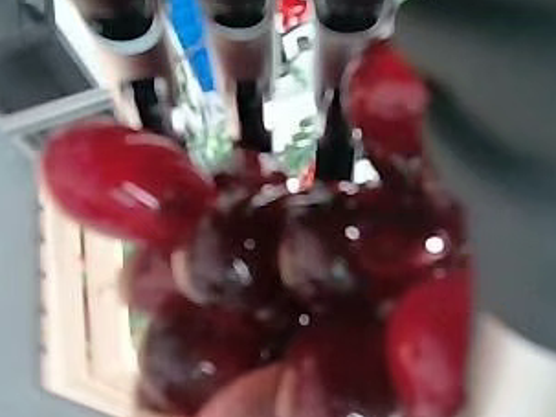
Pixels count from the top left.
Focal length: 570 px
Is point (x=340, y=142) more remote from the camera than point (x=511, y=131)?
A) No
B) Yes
B)
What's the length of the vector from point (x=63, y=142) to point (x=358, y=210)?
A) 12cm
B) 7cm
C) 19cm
B)
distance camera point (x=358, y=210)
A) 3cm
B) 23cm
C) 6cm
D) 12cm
D)
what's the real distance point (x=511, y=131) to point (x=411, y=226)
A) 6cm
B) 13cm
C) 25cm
A)
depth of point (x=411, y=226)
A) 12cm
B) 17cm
A)
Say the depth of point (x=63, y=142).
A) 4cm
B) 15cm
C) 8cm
B)
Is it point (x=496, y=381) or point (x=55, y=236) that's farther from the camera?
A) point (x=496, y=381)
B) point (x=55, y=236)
B)
